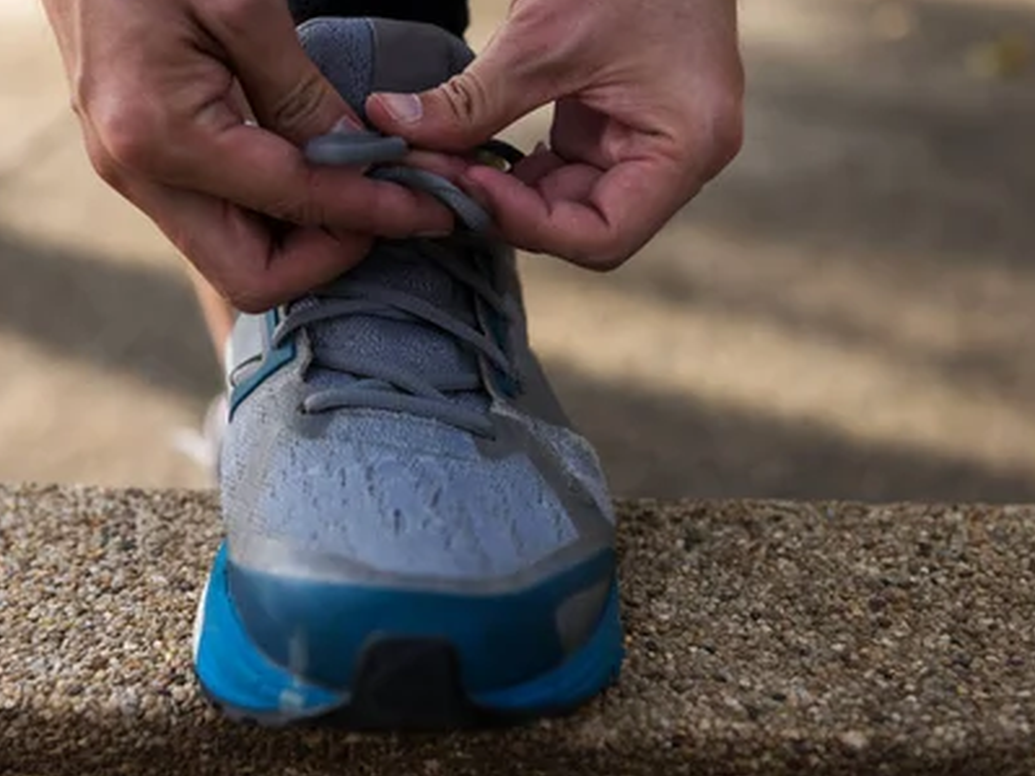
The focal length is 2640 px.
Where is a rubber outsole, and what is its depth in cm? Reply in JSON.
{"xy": [387, 676], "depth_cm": 71.8}
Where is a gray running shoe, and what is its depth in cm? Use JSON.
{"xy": [403, 476], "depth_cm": 75.4}
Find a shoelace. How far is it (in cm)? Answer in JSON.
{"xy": [403, 302], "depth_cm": 80.1}
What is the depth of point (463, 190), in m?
0.79
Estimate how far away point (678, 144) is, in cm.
77.2
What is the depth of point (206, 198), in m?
0.77
